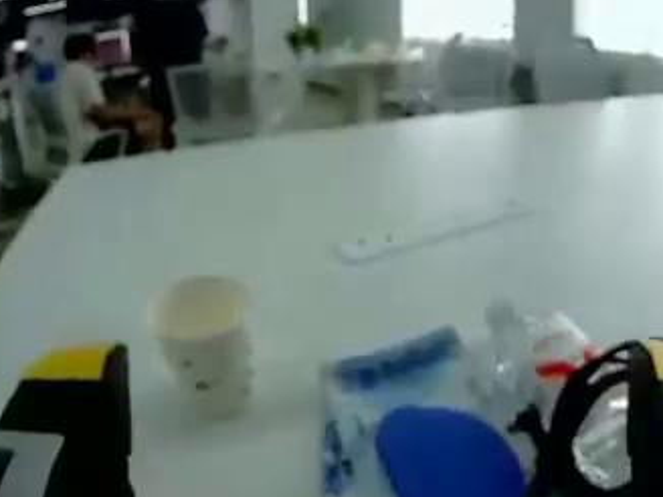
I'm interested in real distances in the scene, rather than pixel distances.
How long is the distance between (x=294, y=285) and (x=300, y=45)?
334.4 cm

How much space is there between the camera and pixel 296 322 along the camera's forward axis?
367 millimetres

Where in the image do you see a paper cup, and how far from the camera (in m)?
(201, 340), 0.239 m

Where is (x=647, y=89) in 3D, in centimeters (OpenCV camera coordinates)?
(184.9, -85.0, 188.0)

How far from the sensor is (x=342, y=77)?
337.6 centimetres

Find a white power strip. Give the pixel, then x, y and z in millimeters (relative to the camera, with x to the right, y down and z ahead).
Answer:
[427,233], at (113, -17, 501)

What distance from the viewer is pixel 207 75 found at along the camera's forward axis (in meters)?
1.790

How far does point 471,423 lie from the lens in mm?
242

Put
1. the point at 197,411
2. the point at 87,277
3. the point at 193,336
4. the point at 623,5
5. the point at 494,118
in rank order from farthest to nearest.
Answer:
the point at 623,5
the point at 494,118
the point at 87,277
the point at 197,411
the point at 193,336

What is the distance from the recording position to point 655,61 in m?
1.759

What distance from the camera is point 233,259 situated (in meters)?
0.470

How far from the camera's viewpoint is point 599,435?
19.9cm

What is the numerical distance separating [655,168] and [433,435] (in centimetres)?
71.8

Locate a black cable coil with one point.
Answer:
[589, 431]

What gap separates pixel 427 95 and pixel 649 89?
55.63 inches

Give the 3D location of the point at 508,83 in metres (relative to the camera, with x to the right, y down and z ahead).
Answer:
(1.093, -0.995, 2.346)

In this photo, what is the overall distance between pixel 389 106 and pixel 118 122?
181.0cm

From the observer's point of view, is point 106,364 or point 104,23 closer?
point 106,364

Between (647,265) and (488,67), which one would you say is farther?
(488,67)

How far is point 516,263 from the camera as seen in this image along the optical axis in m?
0.423
